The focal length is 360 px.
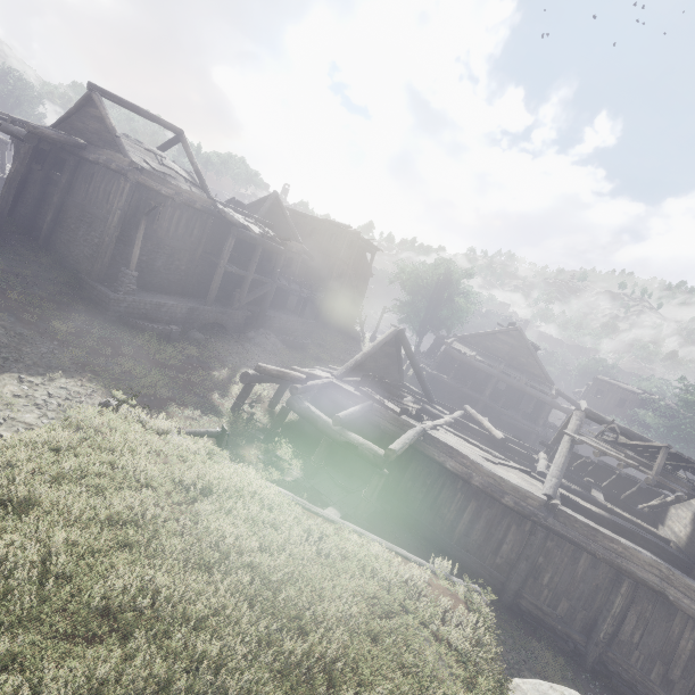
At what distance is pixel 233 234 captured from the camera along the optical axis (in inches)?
833

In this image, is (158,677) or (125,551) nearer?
(158,677)

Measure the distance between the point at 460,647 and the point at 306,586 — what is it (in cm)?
233

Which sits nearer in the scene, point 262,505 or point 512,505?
point 262,505

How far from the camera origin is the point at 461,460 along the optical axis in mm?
12987

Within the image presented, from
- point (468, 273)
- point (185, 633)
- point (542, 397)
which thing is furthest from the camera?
point (468, 273)

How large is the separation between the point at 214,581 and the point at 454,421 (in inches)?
609

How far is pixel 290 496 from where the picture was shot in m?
6.47

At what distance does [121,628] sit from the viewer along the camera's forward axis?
349 cm

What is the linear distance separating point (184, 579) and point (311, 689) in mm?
1735

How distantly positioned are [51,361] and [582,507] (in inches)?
762

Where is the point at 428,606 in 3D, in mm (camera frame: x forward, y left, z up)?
(5461, -1215, -3895)

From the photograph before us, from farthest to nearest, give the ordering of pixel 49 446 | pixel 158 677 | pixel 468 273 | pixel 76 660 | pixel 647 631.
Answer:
pixel 468 273 > pixel 647 631 > pixel 49 446 > pixel 158 677 > pixel 76 660

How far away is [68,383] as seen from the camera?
1206 centimetres

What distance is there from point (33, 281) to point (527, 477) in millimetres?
22488

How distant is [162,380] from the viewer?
1429 cm

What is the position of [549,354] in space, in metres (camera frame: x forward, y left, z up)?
(74.80, -41.67, -1.39)

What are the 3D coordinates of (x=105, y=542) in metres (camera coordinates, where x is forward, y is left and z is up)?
(4.17, 2.77, -2.22)

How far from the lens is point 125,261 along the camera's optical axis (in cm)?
1881

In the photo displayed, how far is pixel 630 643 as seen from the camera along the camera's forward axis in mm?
10224

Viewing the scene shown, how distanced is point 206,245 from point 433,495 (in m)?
19.0

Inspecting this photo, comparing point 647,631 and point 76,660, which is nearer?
point 76,660

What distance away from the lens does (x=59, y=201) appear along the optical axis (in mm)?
19320
